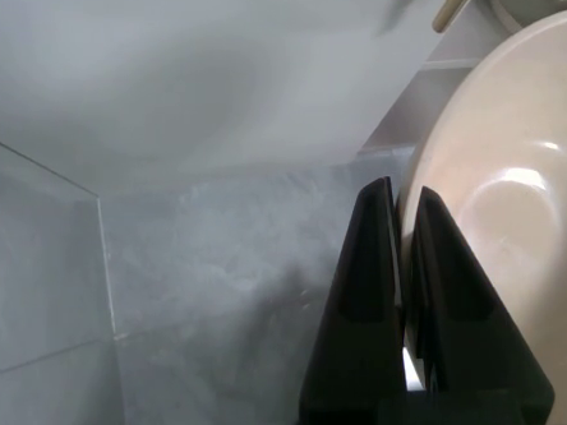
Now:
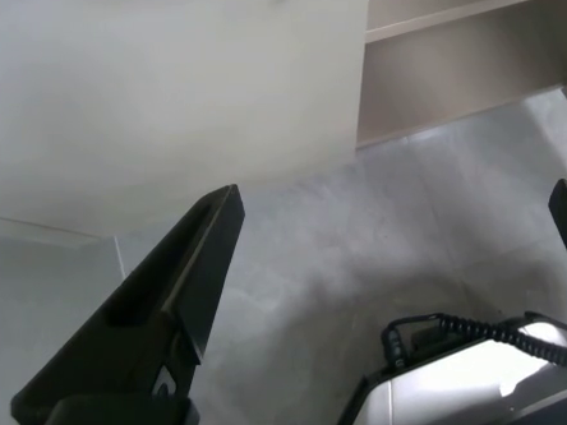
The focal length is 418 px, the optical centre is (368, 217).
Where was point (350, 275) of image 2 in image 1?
[325, 267]
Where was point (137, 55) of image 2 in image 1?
[257, 52]
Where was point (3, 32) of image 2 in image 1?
[183, 20]
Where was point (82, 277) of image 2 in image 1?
[71, 233]
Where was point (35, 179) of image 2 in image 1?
[96, 133]
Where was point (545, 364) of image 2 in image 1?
hidden
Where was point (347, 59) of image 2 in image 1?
[397, 84]
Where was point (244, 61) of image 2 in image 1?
[326, 71]
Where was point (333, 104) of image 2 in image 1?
[365, 115]
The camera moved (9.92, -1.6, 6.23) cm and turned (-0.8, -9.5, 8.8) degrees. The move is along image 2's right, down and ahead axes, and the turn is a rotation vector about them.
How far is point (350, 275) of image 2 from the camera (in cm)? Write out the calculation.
Match in image 1: (325, 267)
Lens distortion: small
Without the rotation = (325, 267) rotated by (0.8, 9.5, -8.8) degrees = (402, 262)
Parallax in x = 402 − 350 = 52 px
Pixels from centre = 402 − 368 = 34 px
Depth = (focal length × move right − pixels from centre × move ahead) / parallax = (418 × 9.92 − 34 × 6.23) / 52 = (4146.56 − 211.82) / 52 = 3934.74 / 52 = 75.7 cm
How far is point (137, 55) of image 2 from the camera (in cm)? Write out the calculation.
Match in image 1: (257, 52)
Lens distortion: small
Without the rotation = (257, 52) rotated by (0.8, 9.5, -8.8) degrees = (305, 64)
Parallax in x = 305 − 137 = 168 px
Pixels from centre = 305 − 368 = -63 px
Depth = (focal length × move right − pixels from centre × move ahead) / parallax = (418 × 9.92 − (-63) × 6.23) / 168 = (4146.56 − (-392.49)) / 168 = 4539.05 / 168 = 27.0 cm
